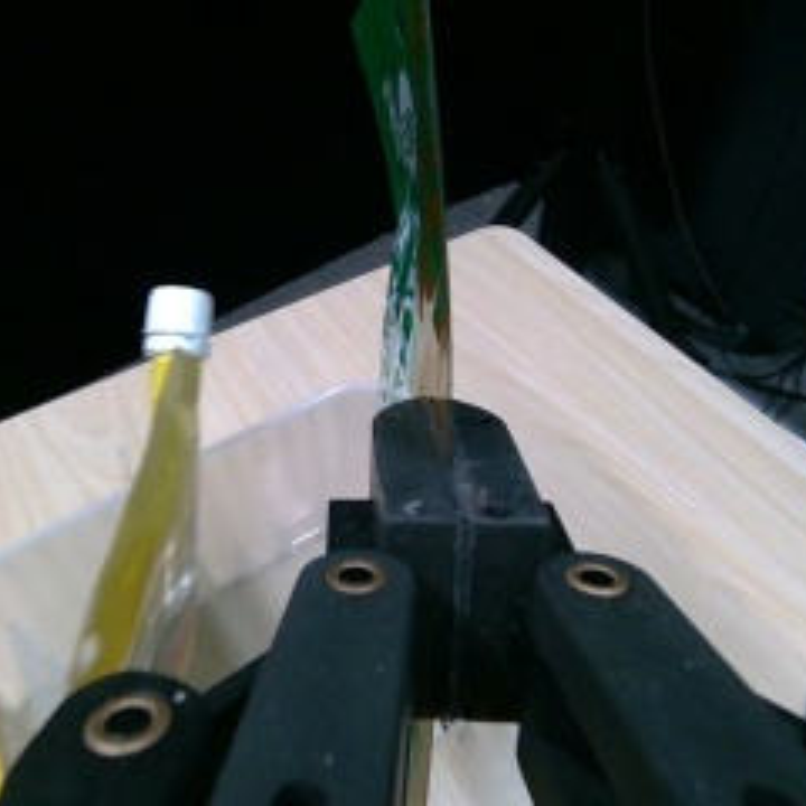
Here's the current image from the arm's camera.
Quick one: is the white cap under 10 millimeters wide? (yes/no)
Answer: No
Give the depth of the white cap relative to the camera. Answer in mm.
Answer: About 227 millimeters
